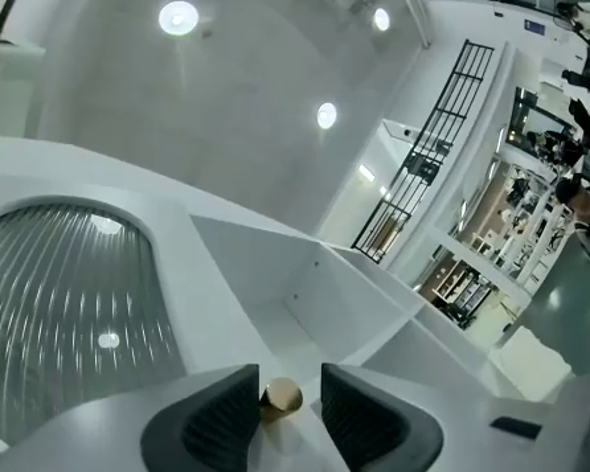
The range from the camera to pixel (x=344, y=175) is 579.4 centimeters.
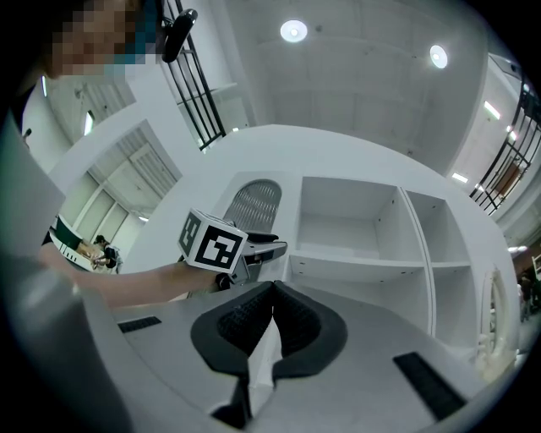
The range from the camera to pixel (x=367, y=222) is 57.5 centimeters.
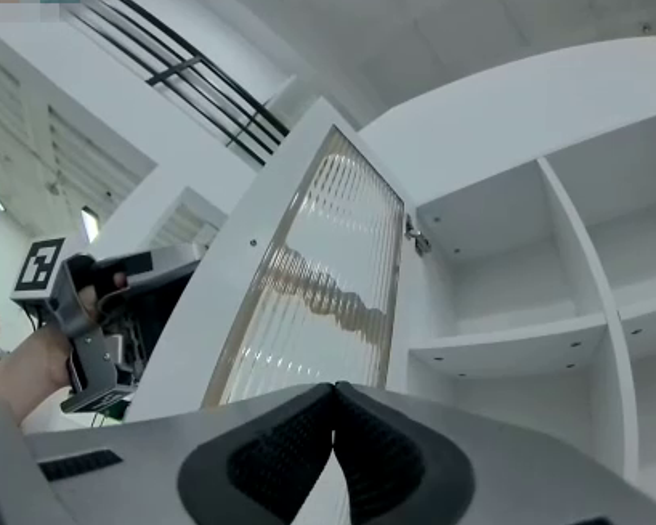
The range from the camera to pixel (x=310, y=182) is 30.2 centimeters.
